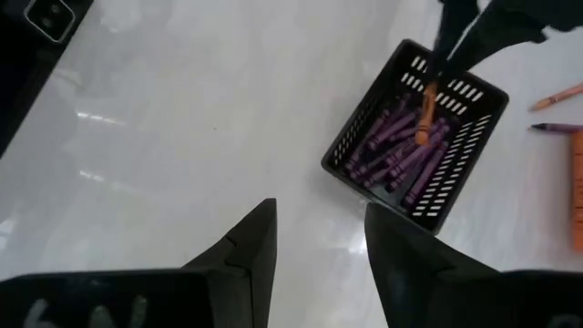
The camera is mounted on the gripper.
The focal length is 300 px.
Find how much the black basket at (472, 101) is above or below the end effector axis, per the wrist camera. Approximately 1.2 cm up.
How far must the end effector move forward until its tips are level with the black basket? 20.2 cm ahead.
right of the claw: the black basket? yes
